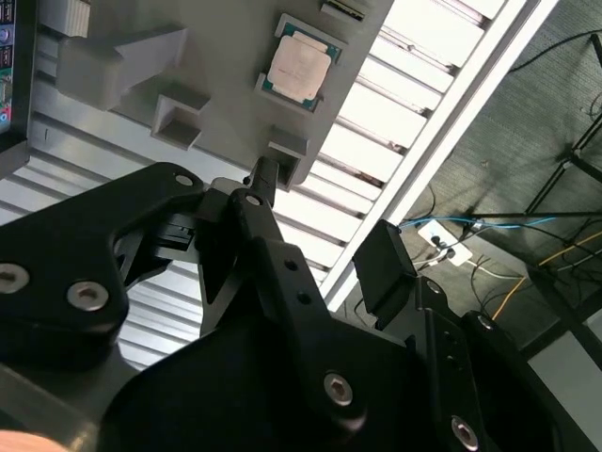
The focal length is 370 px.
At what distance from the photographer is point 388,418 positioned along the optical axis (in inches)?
2.70

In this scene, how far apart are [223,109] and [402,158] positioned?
173 millimetres

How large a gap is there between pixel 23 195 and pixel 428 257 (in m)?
1.304

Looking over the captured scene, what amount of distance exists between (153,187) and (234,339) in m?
0.048

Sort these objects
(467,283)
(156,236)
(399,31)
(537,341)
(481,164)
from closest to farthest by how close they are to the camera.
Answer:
(156,236)
(399,31)
(481,164)
(467,283)
(537,341)

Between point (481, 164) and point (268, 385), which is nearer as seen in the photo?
point (268, 385)

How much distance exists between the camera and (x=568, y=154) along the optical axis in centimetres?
119.1

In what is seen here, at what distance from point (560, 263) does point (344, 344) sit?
5.448 ft

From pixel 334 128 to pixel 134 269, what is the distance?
0.884 ft

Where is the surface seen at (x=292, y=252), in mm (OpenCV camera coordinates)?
(-2, 7, 91)

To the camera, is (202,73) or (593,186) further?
(593,186)

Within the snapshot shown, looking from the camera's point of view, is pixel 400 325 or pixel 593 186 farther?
pixel 593 186

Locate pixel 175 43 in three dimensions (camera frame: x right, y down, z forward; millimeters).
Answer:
(-98, -143, 293)

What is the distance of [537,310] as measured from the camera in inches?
60.54

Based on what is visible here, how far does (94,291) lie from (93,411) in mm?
19

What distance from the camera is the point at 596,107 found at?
1116 millimetres

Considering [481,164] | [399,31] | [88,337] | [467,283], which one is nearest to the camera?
[88,337]

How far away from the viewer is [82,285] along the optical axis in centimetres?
6.2

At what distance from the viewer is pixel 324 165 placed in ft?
1.194

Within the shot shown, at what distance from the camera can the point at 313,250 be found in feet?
1.367

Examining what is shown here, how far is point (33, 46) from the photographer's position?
0.299 meters

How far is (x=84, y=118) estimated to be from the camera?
348 millimetres

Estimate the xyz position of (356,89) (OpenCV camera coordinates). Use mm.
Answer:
(50, -117, 324)
